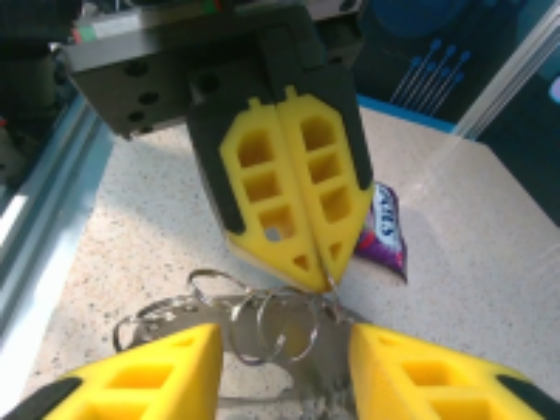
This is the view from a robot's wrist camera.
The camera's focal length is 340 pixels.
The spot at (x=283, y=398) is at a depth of 23.5 centimeters.
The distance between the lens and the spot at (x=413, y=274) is 37.1 centimeters.
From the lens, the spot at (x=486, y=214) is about 52.4 centimeters away.
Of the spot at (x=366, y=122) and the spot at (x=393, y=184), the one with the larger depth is the spot at (x=366, y=122).
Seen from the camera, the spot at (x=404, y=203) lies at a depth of 46.3 centimeters.
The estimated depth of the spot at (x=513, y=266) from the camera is 45.1 centimeters.
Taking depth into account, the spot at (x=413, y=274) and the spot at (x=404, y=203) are 12.4 centimeters apart.
